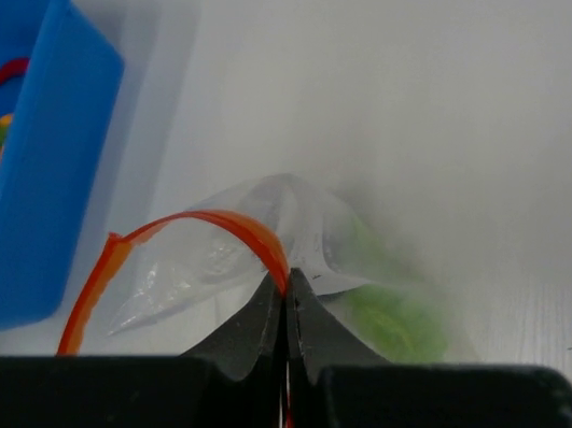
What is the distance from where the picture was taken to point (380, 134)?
1.308 ft

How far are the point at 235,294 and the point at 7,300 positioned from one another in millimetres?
217

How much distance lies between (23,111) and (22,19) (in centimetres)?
19.9

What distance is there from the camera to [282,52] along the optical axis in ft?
1.49

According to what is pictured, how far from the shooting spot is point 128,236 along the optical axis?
0.46 meters

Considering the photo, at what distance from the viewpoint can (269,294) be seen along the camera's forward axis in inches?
4.55

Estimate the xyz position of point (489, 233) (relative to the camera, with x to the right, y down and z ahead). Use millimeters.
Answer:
(171, 17, 349)

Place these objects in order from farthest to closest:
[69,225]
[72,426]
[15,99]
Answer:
[15,99] > [69,225] > [72,426]

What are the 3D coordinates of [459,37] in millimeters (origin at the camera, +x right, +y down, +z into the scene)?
(163, -167, 393)

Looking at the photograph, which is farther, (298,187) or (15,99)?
(15,99)

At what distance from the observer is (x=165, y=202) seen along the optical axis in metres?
0.46

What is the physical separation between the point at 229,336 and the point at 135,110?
474mm

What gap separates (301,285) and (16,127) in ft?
1.22

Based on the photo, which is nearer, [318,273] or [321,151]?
[318,273]

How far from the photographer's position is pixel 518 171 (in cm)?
35.2

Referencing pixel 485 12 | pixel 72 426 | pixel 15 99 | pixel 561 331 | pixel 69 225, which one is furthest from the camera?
pixel 15 99

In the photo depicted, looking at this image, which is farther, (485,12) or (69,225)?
(69,225)

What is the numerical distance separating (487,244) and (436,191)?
0.06 metres

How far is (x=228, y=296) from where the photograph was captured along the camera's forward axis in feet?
1.35

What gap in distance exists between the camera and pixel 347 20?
0.44 meters

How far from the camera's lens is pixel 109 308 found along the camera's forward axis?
17.55 inches

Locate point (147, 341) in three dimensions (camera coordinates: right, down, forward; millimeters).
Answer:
(-142, 131, 433)
